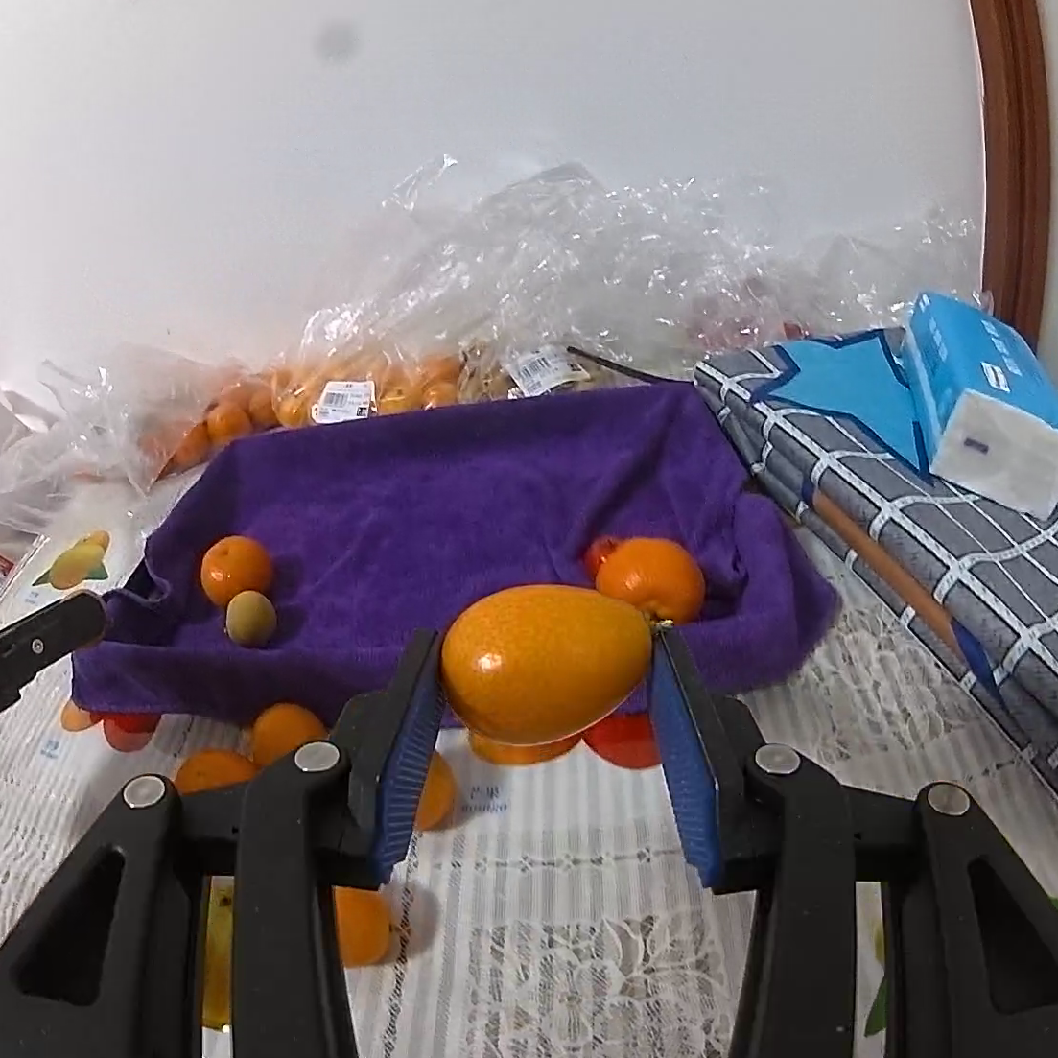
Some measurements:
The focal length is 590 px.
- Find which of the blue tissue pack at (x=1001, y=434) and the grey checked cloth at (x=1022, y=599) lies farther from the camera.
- The blue tissue pack
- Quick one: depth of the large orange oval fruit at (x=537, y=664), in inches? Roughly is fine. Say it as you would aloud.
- Four inches
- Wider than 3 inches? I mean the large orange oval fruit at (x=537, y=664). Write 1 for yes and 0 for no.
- 0
